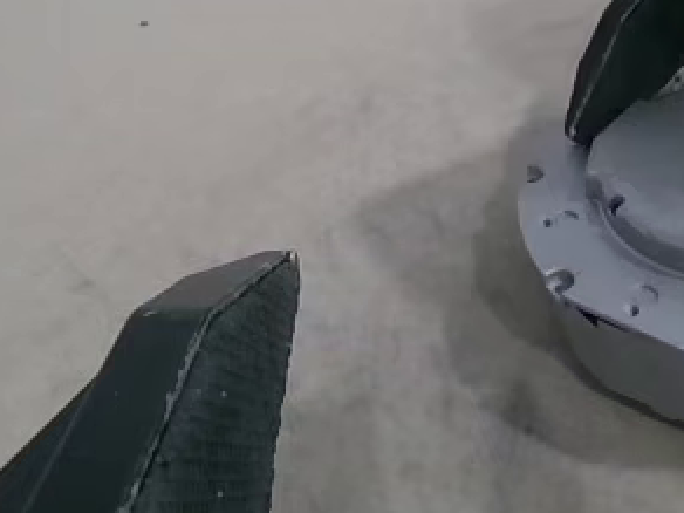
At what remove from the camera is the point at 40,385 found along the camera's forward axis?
0.24m

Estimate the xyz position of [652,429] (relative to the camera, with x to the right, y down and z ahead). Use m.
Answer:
(0.066, 0.037, 0.190)

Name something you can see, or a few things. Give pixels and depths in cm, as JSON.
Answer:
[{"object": "round silver motor housing", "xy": [659, 350], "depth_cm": 17.0}]

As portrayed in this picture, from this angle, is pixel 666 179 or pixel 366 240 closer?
pixel 666 179

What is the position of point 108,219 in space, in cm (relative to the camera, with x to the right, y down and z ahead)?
(-6.7, -1.1, 28.4)

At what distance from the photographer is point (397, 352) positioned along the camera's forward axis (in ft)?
0.73

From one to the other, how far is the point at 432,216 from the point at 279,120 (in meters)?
0.07

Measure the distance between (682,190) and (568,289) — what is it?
1.26 inches

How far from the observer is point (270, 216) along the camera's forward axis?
0.27 meters

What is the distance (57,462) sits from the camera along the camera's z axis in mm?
69

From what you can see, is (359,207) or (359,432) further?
(359,207)

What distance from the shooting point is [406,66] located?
0.997 ft

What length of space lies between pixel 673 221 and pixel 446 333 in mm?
64

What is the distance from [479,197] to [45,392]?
0.12m

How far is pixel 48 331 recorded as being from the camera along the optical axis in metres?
0.26

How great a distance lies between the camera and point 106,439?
70 mm

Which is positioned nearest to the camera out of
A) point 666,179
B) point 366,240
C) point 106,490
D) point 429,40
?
point 106,490

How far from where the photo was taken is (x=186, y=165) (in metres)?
0.29
